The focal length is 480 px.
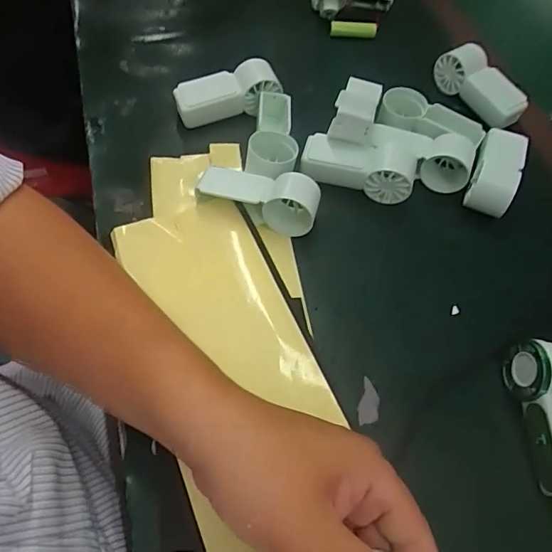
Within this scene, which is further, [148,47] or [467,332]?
[148,47]

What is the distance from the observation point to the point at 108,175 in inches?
15.64

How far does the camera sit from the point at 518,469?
0.989 ft

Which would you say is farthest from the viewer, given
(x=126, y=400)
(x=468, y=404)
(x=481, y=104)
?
(x=481, y=104)

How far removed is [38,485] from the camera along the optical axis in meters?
0.255

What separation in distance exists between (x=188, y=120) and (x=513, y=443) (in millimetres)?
353

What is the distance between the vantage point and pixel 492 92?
467 mm

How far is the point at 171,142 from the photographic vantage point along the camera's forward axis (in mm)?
418

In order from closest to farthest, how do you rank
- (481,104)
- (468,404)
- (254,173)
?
(468,404)
(254,173)
(481,104)

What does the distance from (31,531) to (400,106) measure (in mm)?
413

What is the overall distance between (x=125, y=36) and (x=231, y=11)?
13.7 centimetres

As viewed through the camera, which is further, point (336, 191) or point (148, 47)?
point (148, 47)

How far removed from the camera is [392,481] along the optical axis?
0.221 metres

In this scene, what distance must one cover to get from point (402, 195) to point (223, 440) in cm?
25.9

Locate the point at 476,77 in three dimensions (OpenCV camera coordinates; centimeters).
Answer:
(19.5, -19.3, 46.2)

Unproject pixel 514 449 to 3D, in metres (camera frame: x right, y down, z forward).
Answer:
(0.155, 0.112, 0.308)

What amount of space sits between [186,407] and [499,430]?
0.715 feet

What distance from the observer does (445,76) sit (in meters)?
0.476

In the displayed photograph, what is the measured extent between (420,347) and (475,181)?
148 millimetres

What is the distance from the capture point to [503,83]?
0.462 m

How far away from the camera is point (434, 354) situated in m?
0.345

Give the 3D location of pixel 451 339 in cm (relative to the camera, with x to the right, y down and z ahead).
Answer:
(12.8, 4.7, 34.8)

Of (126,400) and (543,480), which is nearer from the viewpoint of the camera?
(126,400)
